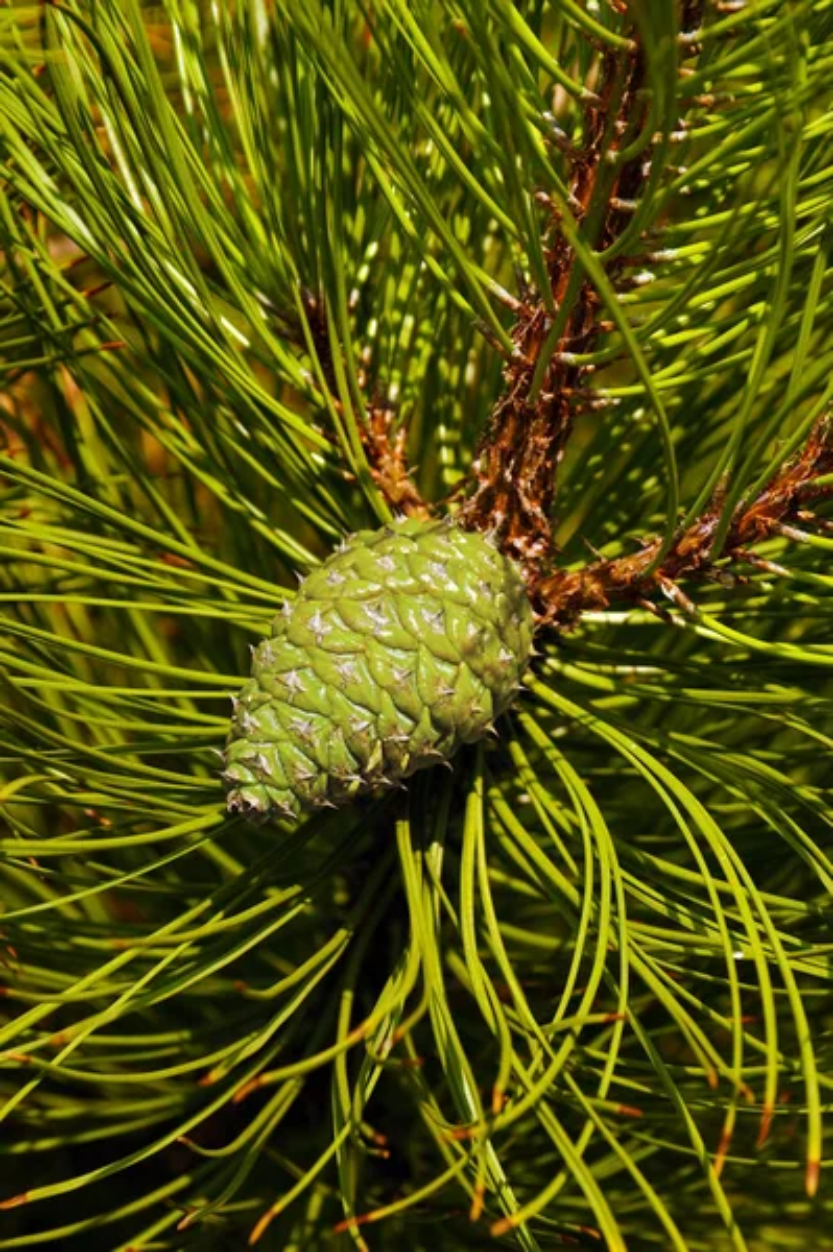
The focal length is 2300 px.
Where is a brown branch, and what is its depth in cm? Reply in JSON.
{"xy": [562, 382], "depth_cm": 51.5}
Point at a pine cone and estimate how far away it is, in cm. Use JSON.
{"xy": [378, 668], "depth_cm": 49.1}
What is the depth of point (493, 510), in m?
0.540
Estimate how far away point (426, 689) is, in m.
0.495
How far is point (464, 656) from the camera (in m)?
0.500
